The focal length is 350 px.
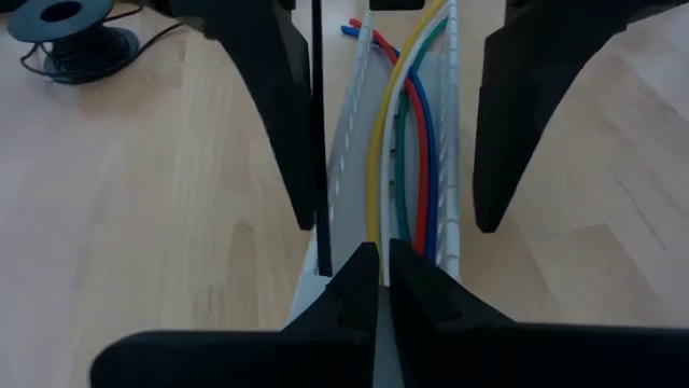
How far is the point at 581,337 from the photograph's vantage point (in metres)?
0.035

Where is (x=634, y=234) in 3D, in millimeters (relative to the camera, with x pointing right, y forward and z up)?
(137, 164, -18)

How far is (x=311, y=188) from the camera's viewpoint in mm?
117

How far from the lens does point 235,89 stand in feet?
0.736

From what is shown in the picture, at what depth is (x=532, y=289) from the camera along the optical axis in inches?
5.94

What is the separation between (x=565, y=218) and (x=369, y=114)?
0.373ft

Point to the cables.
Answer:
[399, 142]

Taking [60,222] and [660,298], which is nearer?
[660,298]

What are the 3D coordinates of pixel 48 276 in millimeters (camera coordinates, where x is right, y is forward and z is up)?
(-139, 160, -37)

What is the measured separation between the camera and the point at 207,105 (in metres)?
0.218

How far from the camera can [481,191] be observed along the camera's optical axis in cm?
11.5

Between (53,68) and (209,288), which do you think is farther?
(53,68)

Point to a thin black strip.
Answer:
(320, 141)

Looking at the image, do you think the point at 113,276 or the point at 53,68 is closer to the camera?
the point at 113,276

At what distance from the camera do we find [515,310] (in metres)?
0.146

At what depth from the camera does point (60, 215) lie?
0.178 m

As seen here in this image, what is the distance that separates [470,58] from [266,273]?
19.2 centimetres

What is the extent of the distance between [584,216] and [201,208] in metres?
0.191
